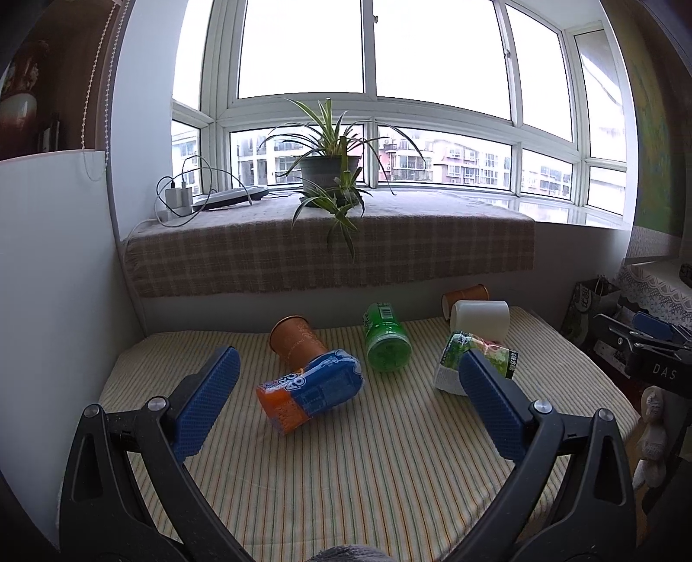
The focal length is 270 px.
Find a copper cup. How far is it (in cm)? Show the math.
Position in the image: (296, 342)
Edge pixels: (277, 355), (312, 329)
Apparent size = √((312 − 277)² + (355 − 329)²) = 44 px
Physical size ≈ 6.3 cm
Depth = focal length × physical size / apparent size = 270 × 6.3 / 44 = 38.7 cm
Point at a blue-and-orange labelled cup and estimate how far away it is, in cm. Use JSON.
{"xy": [309, 396], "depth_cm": 26.7}
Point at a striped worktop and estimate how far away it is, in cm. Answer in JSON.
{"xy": [346, 476], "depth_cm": 21.8}
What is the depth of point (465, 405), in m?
0.298
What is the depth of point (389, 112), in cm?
105.1
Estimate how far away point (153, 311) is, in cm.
46.6
